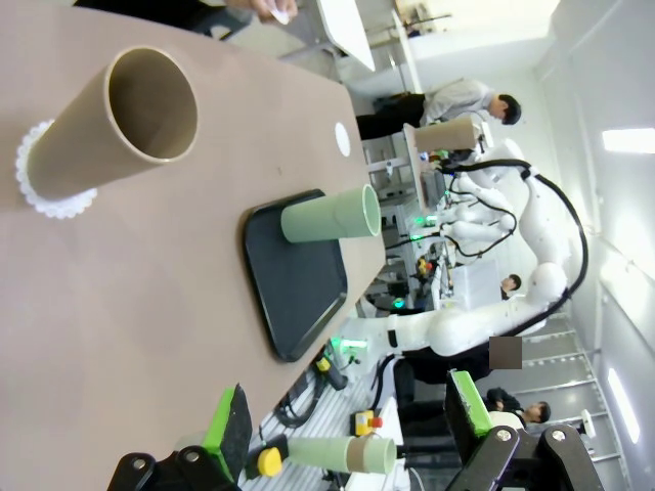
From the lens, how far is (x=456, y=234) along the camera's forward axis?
2.57 meters

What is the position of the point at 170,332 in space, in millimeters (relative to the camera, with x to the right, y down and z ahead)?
(-179, 93, 395)

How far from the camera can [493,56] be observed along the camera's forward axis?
3503 millimetres

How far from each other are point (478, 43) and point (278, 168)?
361.5 cm

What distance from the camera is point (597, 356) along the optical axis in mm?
3501

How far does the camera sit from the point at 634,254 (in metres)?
2.64

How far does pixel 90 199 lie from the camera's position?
31.6 cm

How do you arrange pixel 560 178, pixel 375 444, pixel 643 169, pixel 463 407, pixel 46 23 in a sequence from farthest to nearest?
pixel 560 178 → pixel 643 169 → pixel 375 444 → pixel 46 23 → pixel 463 407

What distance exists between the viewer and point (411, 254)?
8.369ft

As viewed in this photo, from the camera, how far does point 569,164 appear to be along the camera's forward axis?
388.6cm

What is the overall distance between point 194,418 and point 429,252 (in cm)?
255.6

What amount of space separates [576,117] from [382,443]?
14.118 ft

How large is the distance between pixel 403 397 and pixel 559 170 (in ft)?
12.24

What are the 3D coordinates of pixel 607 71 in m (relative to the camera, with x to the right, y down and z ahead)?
(2.608, -1.679, 2.449)

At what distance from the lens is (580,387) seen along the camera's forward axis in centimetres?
338.5

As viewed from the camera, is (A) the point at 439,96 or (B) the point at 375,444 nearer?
(B) the point at 375,444

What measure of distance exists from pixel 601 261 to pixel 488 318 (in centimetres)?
353.3

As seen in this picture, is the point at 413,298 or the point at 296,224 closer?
the point at 296,224

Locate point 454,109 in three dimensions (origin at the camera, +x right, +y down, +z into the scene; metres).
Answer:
(0.891, -0.986, 2.364)

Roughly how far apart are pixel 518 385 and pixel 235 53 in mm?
4517

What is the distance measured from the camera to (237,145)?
56.2cm

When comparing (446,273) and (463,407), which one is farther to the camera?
(446,273)

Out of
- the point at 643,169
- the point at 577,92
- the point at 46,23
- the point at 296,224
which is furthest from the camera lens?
the point at 577,92
